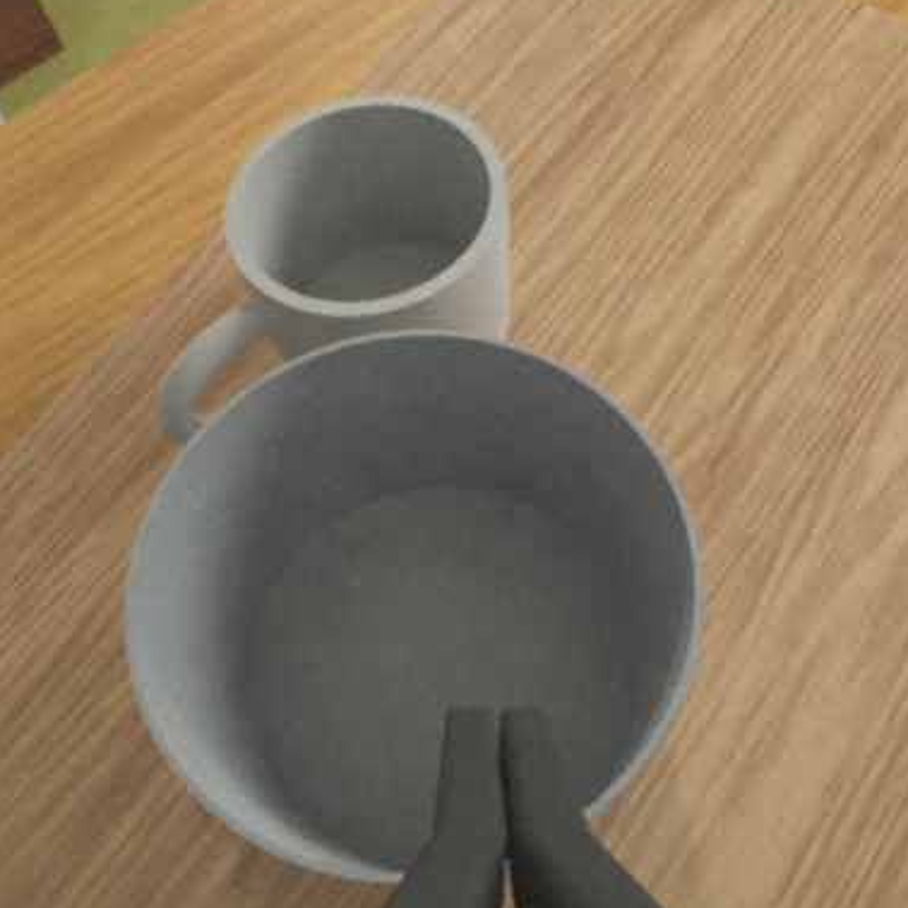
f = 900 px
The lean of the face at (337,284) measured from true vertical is 90 deg.
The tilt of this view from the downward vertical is 28 deg.
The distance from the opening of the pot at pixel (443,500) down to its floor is 0.073 m.
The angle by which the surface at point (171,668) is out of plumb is 2 deg.
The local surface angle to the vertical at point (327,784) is 90 deg.
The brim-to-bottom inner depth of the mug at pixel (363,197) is 0.056 m.
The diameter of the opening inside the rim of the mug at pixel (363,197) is 0.068 m.
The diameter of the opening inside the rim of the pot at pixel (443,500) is 0.113 m.
